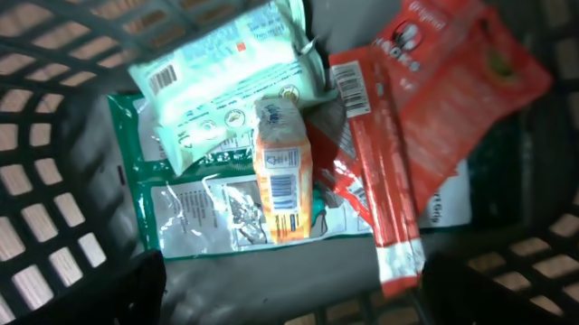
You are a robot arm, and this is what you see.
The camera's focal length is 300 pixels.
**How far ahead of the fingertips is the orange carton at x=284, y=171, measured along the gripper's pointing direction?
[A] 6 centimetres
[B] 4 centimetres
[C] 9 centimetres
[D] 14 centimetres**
[A]

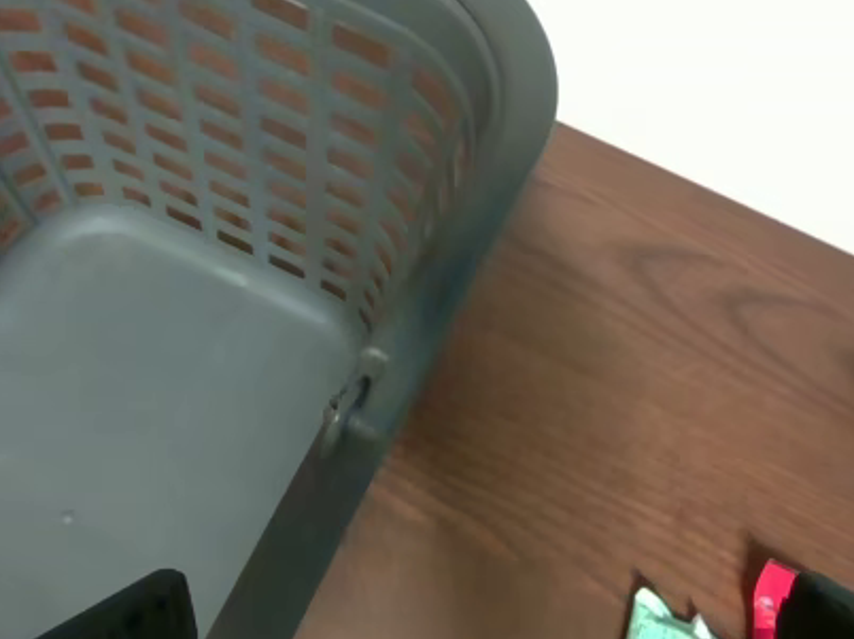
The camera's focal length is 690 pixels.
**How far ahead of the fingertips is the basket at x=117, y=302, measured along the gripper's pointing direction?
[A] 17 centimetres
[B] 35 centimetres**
[B]

